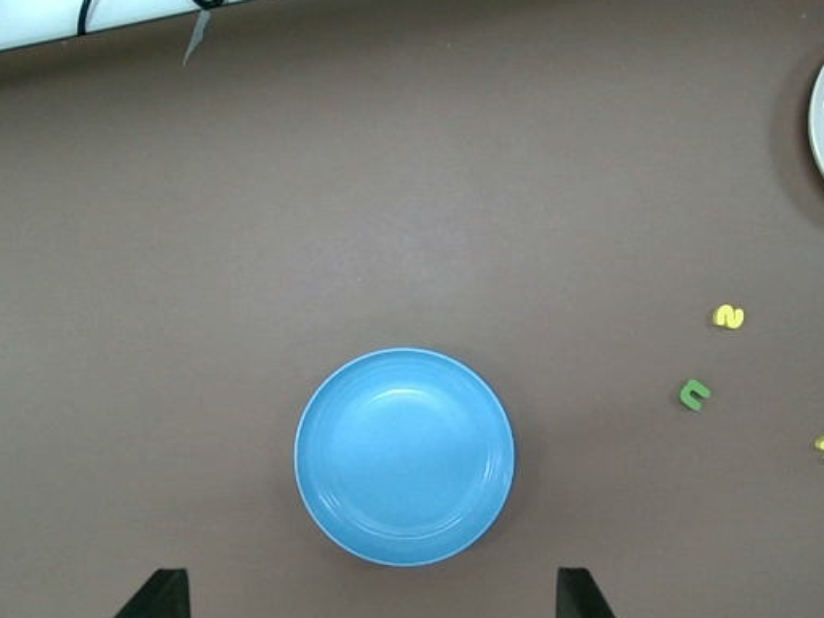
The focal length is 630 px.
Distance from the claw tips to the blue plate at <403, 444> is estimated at 41.3 centimeters.
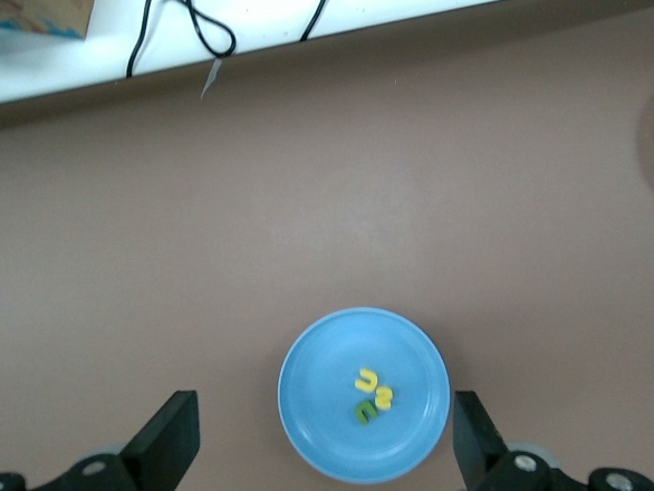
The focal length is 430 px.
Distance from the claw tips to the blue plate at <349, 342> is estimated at 35.8 centimeters.
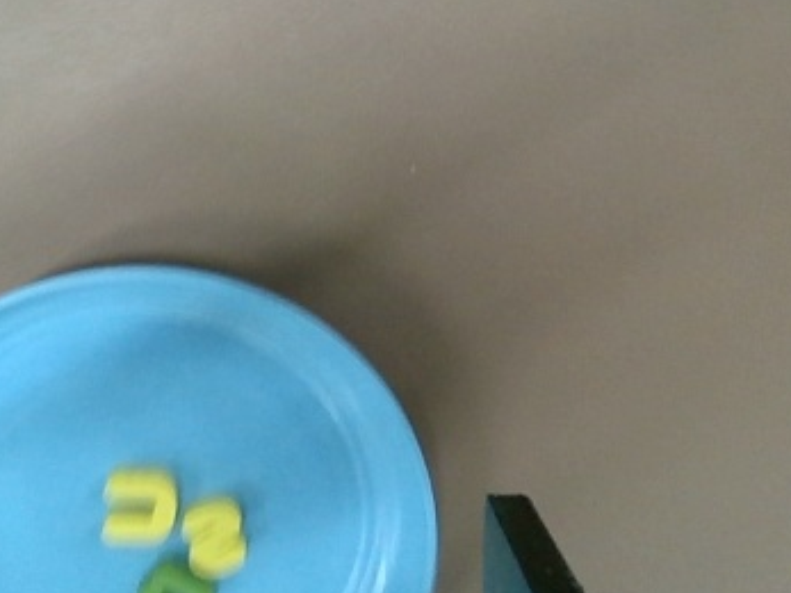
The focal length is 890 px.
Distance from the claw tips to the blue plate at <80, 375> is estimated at 13.9 centimeters.
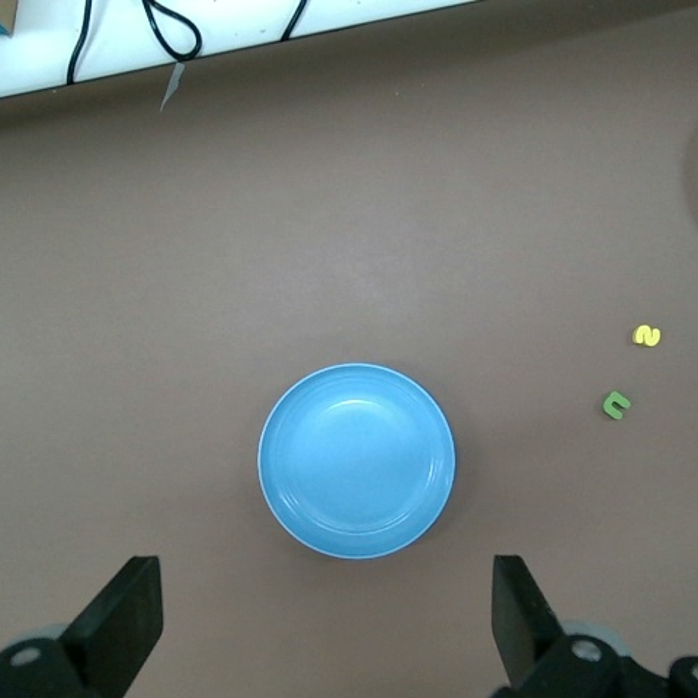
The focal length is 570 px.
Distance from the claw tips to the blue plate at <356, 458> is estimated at 42.0 centimeters.
